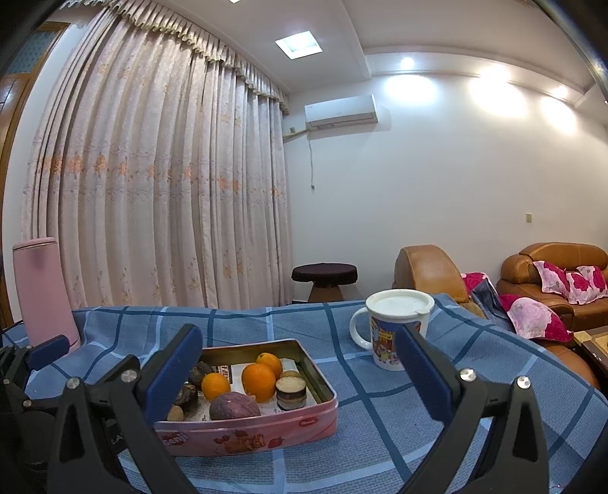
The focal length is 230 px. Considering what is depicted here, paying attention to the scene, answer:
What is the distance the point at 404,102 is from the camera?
6.434ft

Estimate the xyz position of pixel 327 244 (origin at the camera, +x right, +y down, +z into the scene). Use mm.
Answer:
(344, -178, 2626)

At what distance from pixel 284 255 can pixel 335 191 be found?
0.915 meters

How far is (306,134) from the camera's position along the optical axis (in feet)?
8.224

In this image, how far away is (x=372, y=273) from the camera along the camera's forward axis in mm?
2459

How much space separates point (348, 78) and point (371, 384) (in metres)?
3.018

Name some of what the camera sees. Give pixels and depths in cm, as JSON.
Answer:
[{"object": "purple fruit", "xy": [234, 406], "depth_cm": 17.4}, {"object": "pink tin", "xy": [247, 433], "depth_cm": 15.7}, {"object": "white lidded mug", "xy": [382, 337], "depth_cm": 28.4}]

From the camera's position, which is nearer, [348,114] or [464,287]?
[464,287]

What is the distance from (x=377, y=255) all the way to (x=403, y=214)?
1.722ft

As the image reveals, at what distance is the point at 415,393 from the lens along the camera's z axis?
224 millimetres

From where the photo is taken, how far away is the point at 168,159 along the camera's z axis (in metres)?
1.205

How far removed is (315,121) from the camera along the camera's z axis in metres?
2.301

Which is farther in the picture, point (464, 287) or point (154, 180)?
point (154, 180)

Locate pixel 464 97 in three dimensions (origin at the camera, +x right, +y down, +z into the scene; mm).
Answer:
(1922, -1867, 1633)

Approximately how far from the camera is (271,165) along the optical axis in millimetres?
2326

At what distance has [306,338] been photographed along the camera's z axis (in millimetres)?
366

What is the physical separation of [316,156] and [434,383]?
274.5 cm

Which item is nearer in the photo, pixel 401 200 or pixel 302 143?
pixel 401 200
